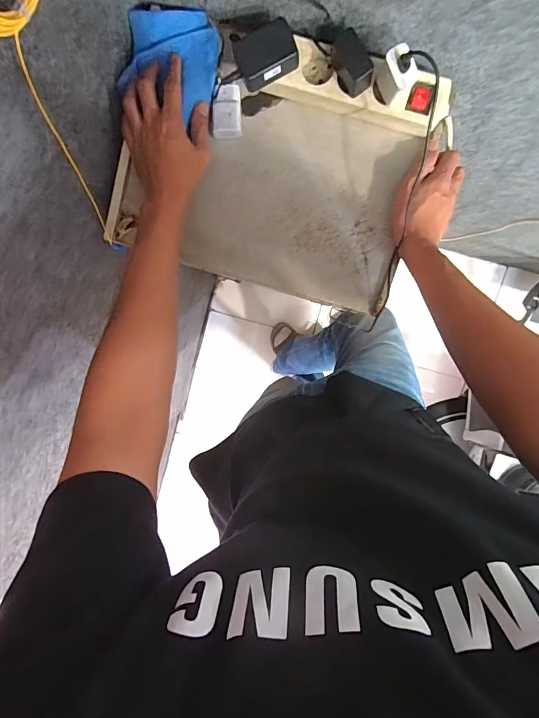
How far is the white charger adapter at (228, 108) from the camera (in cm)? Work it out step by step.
Endpoints: (226, 84), (226, 138)
Actual size ≈ 7.0 cm
Size in the image = 138 - 84 = 54 px
Focal length ≈ 390 px
Depth = focal length · actual size / size in the image = 390 · 7.0 / 54 = 50.6 cm
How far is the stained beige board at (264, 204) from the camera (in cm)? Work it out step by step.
Endpoints: (116, 171), (392, 245)
Actual size ≈ 38.3 cm
Size in the image = √((392 - 116)² + (245 - 171)²) = 286 px
Depth = focal length · actual size / size in the image = 390 · 38.3 / 286 = 52.2 cm
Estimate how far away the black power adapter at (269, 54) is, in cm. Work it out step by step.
Endpoints: (237, 69), (294, 39)
Actual size ≈ 7.5 cm
Size in the image = √((294 - 237)² + (69 - 39)²) = 64 px
Depth = focal length · actual size / size in the image = 390 · 7.5 / 64 = 45.7 cm
